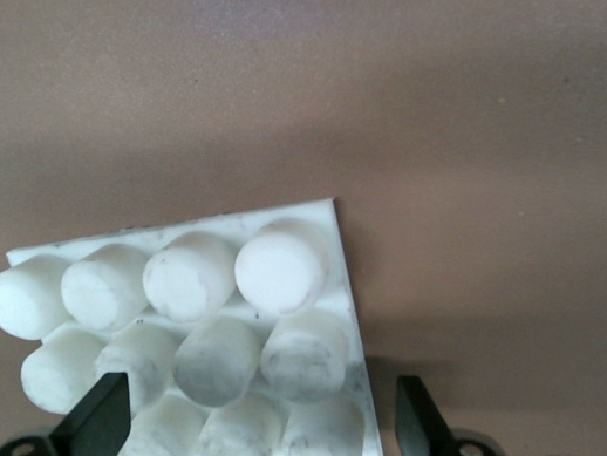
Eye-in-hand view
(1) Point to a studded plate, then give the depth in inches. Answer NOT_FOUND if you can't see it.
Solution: (x=211, y=347), 5.9 inches
